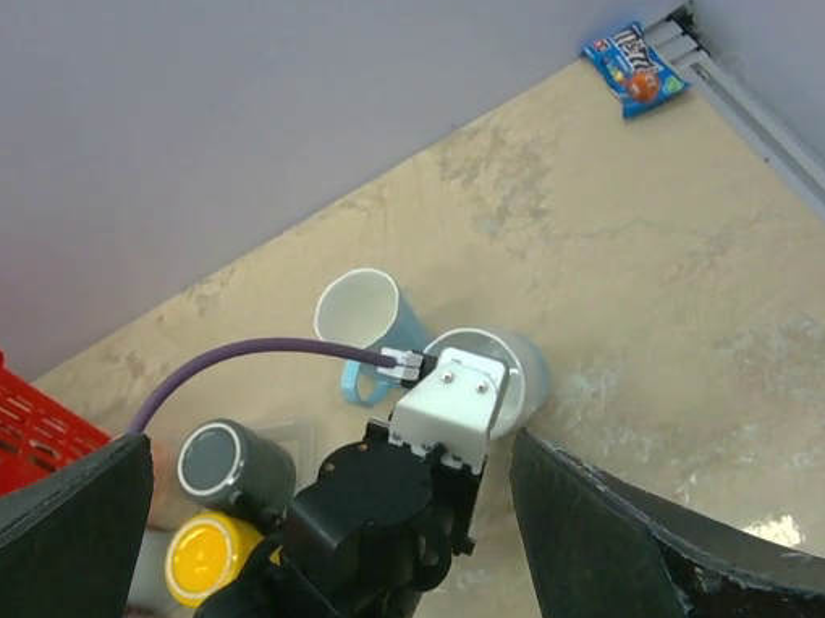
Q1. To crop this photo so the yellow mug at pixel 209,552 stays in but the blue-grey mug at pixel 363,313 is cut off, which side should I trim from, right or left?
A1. right

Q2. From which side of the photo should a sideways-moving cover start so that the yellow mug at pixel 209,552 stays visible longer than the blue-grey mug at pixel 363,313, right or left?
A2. right

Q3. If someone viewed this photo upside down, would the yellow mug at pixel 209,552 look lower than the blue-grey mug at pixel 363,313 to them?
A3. no

